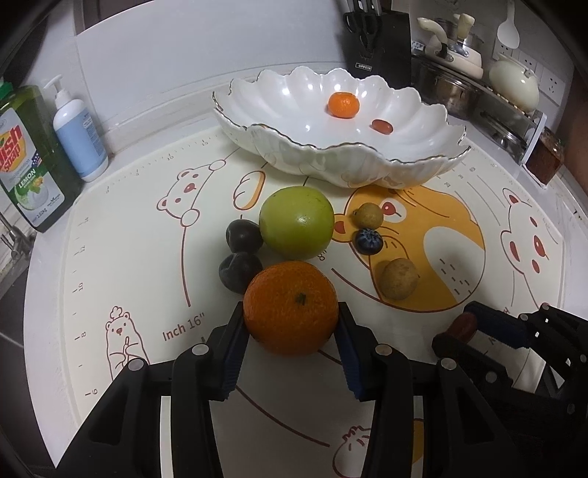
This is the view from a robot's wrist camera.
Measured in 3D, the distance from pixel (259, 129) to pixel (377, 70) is 0.391 metres.
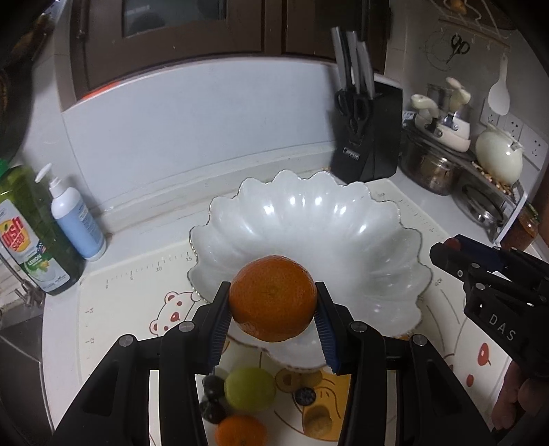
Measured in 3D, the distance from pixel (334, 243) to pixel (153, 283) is 0.269 metres.
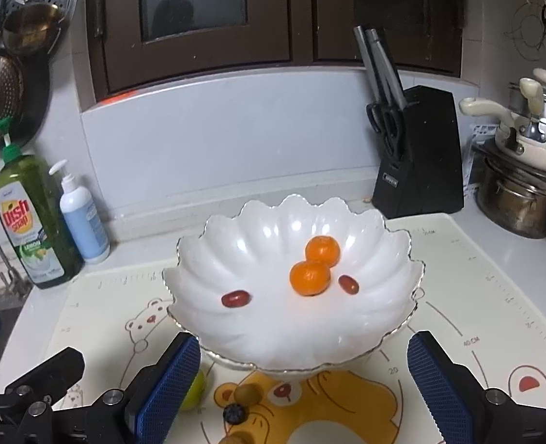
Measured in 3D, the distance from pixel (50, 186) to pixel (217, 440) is 0.443 metres.
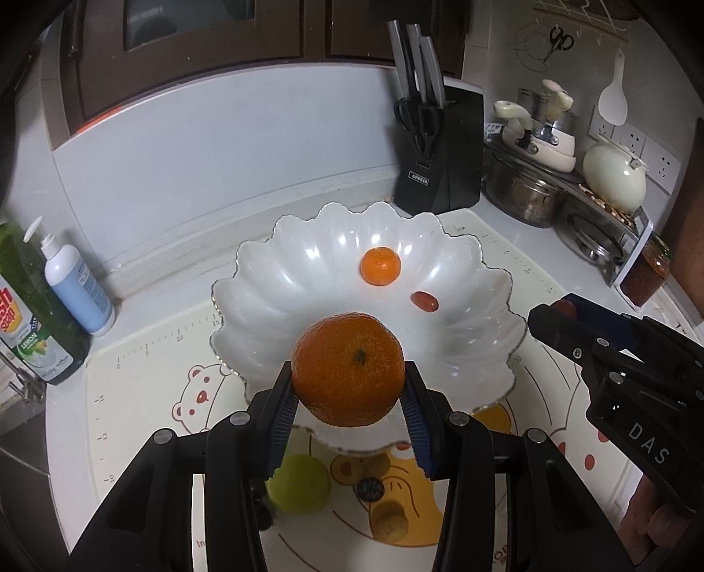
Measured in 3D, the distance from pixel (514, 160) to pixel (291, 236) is 0.458 metres.
